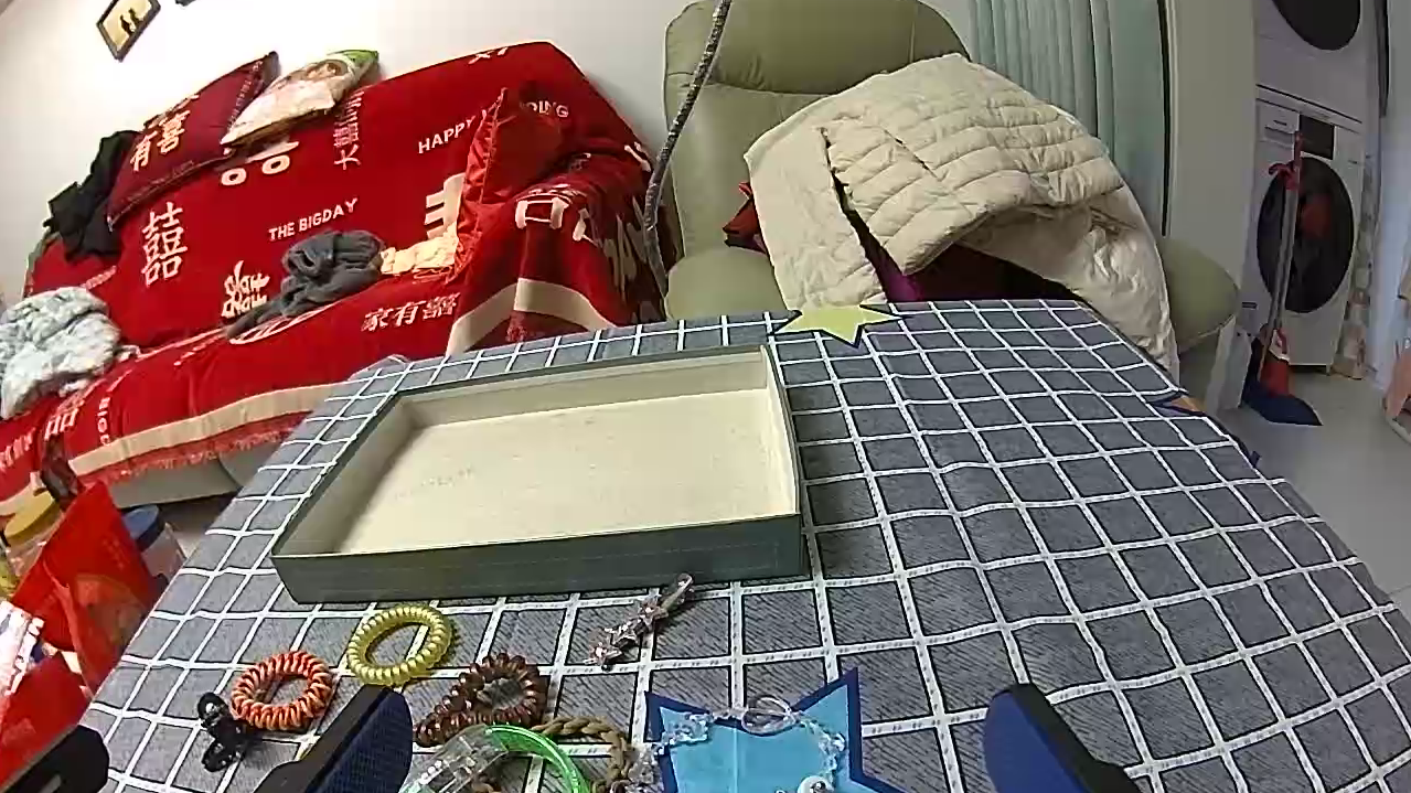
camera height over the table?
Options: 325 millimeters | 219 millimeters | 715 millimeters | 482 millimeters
219 millimeters
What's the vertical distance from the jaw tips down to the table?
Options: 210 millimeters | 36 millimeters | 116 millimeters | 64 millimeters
116 millimeters
